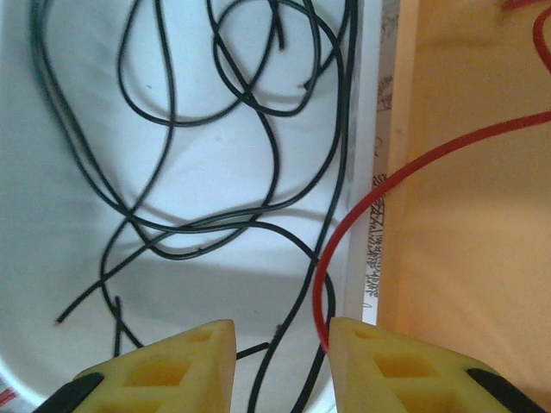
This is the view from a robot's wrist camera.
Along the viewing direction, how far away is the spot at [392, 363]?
7.2cm
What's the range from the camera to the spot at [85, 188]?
19.5cm
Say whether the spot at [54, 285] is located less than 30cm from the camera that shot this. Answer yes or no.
Yes
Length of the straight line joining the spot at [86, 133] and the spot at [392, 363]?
19.5cm
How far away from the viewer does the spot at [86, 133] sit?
19.2cm
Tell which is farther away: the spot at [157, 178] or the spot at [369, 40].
The spot at [157, 178]
